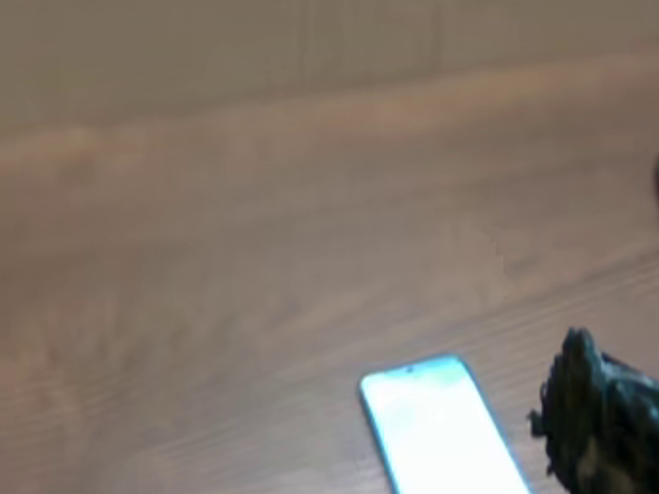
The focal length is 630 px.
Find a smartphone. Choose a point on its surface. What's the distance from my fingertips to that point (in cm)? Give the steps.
Where the fingertips would meet: at (256, 376), depth ≈ 9.5 cm
Smartphone: at (446, 454), depth ≈ 38.4 cm
Ahead = object depth - fingertip depth = 38.4 - 9.5 = 28.9 cm
Right of the fingertips ≈ 11.5 cm
Down from the fingertips ≈ 15.1 cm
Distance = √(ahead² + right² + down²) = √(28.9² + 11.5² + 15.1²) = 34.6 cm
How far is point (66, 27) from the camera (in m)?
0.572
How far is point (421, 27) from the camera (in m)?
0.645
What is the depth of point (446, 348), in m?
0.445
